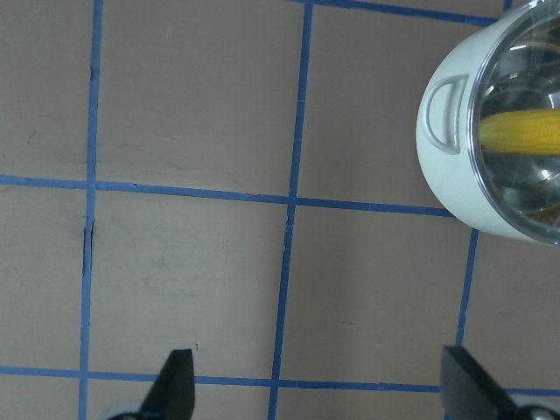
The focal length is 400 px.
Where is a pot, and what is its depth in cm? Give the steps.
Location: (451, 188)
Endpoints: (487, 27), (487, 232)
Size in the image = 232 - 27 = 205 px
Actual size: about 21.1 cm
Distance from the camera = focal length * actual size / size in the image = 400 * 21.1 / 205 = 41.2 cm
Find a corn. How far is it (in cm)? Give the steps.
Location: (521, 131)
Endpoints: (519, 111), (519, 153)
Size in the image = 153 - 111 = 42 px
Actual size: about 4.4 cm
Distance from the camera = focal length * actual size / size in the image = 400 * 4.4 / 42 = 41.9 cm
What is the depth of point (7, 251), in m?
0.481
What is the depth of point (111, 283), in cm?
49.5
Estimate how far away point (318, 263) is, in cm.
51.1
